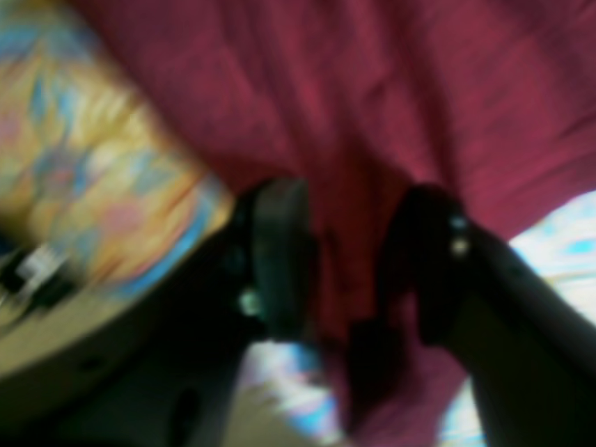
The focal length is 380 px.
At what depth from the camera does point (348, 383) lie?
140 millimetres

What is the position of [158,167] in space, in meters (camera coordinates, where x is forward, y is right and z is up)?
(0.133, -0.045, 0.018)

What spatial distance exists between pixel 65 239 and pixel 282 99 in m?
0.083

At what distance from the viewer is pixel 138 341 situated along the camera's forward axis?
65 mm

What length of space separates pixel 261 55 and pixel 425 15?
0.057 m

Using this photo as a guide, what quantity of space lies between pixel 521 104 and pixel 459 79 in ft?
0.083

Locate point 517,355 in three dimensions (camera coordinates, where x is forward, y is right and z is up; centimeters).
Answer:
(6.4, 4.0, -2.4)

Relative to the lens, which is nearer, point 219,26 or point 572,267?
point 219,26

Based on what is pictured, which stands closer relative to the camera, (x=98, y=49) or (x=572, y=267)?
(x=98, y=49)

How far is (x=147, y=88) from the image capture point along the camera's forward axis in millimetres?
130

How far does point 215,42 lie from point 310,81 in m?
0.034

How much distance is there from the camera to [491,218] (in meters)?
0.137

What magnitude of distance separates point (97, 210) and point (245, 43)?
0.072 m

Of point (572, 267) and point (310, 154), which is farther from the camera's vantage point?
point (572, 267)

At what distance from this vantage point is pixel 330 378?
14.1 centimetres

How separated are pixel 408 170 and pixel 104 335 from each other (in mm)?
101

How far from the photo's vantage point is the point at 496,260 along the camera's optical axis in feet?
0.248

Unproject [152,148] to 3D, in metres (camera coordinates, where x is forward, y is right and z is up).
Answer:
(0.132, -0.046, 0.024)

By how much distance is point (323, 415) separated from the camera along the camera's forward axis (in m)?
0.146

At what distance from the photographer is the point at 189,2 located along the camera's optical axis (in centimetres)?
12.8

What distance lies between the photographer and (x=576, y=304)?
15.5 cm
